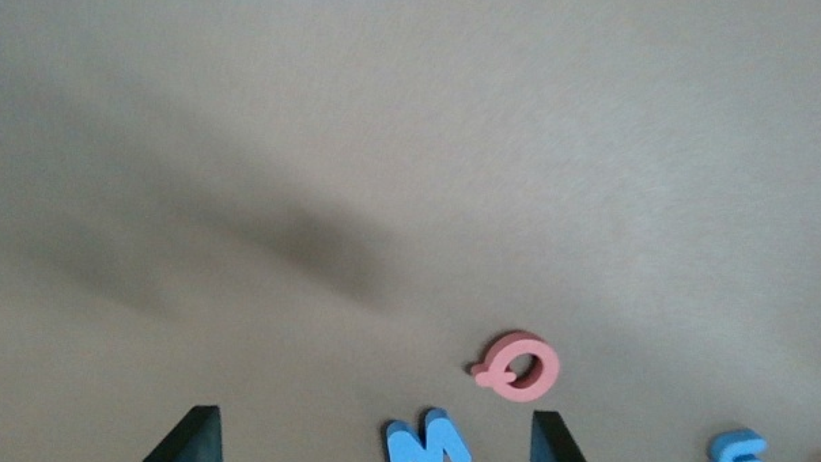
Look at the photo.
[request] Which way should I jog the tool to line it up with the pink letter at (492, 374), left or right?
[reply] right
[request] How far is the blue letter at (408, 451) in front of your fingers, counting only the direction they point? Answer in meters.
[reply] 0.08 m
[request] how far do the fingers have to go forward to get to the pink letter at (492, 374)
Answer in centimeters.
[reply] 7 cm
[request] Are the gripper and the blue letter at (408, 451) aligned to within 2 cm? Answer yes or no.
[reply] no
